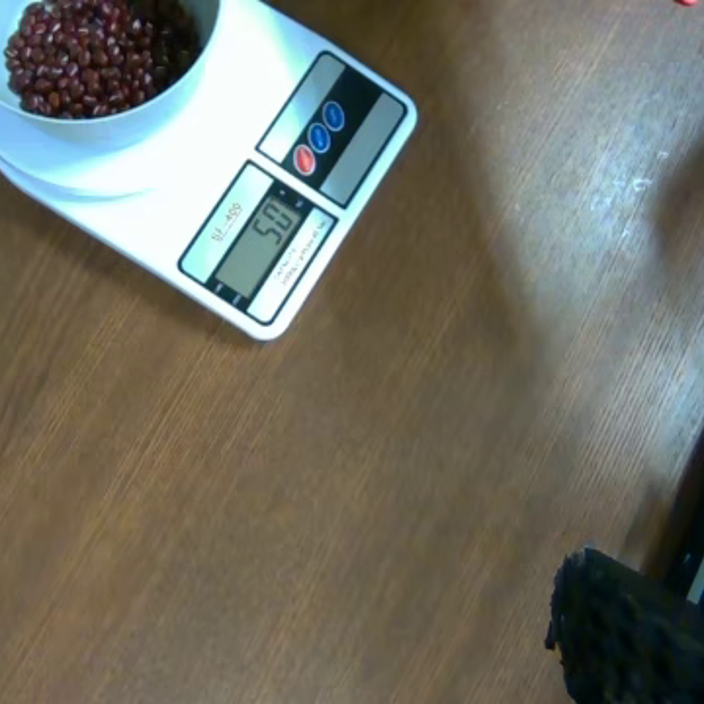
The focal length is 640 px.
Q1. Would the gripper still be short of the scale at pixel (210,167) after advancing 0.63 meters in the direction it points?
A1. no

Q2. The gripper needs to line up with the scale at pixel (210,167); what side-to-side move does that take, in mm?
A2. 30 millimeters left

